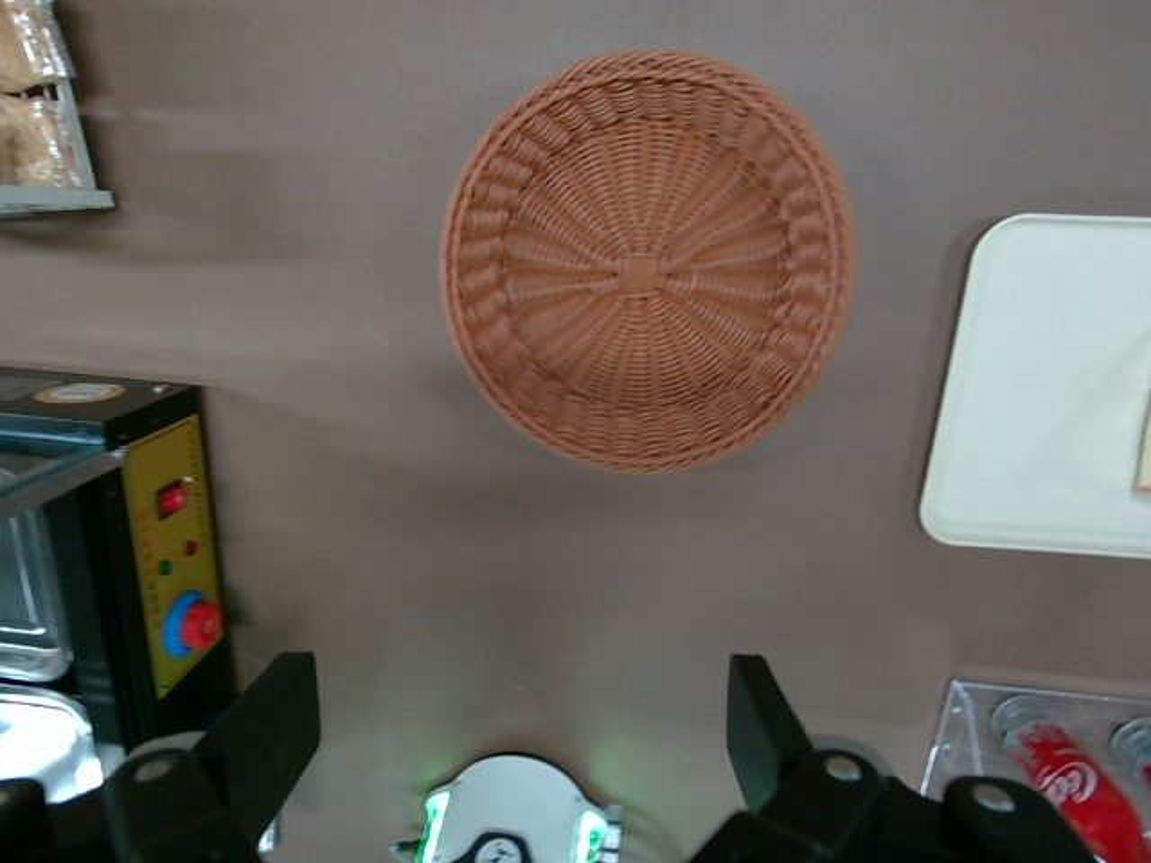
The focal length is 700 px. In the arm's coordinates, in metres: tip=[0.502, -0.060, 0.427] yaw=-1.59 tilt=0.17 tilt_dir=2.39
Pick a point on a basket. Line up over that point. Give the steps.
Basket: at (646, 259)
Spot straight below the gripper: (619, 359)
Offset right in the image ~ 0.020 m
Offset up in the image ~ 0.077 m
Image right, in the arm's axes = (cos(yaw), sin(yaw)) = (cos(-1.59), sin(-1.59)) = (-0.019, -1.000)
Image up, in the arm's axes = (-sin(yaw), cos(yaw)) = (1.000, -0.019)
Move = offset right * image right + offset up * image up = 0.020 * (-0.019, -1.000) + 0.077 * (1.000, -0.019) = (0.077, -0.021) m
Goal = tip + move = (0.502, -0.060) + (0.077, -0.021) = (0.579, -0.081) m
Length of the move = sqrt(0.077**2 + (-0.021)**2) = 0.080 m
Lined up before moving (within 0.02 m)? 0.080 >= 0.02, so no
